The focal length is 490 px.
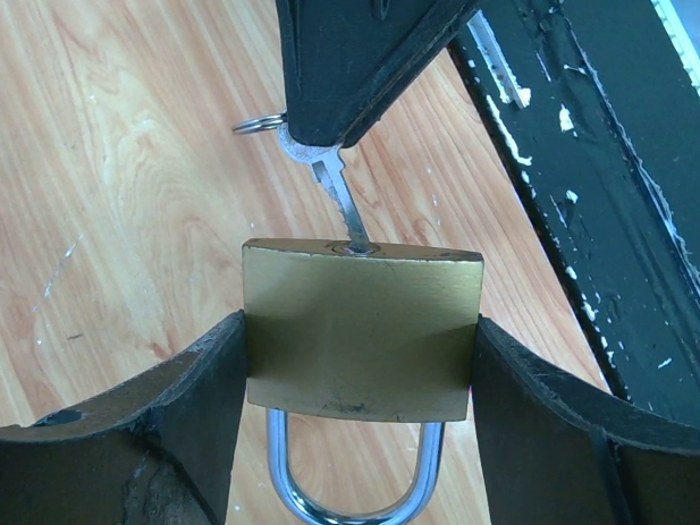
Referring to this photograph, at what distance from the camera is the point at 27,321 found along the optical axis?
24.8 centimetres

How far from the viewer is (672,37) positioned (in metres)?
0.278

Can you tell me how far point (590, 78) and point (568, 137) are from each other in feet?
0.122

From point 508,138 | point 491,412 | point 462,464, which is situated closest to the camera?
point 491,412

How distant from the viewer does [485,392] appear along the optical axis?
0.406 ft

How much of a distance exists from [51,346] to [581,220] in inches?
11.23

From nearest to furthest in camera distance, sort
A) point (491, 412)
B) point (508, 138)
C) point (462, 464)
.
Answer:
point (491, 412) < point (462, 464) < point (508, 138)

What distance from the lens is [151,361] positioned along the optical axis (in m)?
0.249

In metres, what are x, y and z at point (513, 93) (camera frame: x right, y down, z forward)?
(0.092, -0.095, 0.273)

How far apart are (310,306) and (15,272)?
19.5 cm

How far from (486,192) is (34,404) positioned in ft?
0.836

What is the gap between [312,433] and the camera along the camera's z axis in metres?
0.249

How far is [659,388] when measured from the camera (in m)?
0.259

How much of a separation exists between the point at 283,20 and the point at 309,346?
8.3cm

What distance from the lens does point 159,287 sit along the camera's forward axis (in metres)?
0.253

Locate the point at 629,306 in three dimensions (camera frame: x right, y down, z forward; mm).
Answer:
(154, 24, 263)

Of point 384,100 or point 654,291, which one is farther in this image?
point 654,291

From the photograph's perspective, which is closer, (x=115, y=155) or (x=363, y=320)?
(x=363, y=320)

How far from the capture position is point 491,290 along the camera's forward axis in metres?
0.261

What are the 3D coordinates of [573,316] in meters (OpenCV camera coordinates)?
(0.122, 0.030, 0.261)

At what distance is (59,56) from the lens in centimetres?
26.3

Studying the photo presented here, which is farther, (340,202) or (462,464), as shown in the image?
(462,464)

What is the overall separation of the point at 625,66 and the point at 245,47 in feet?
0.704
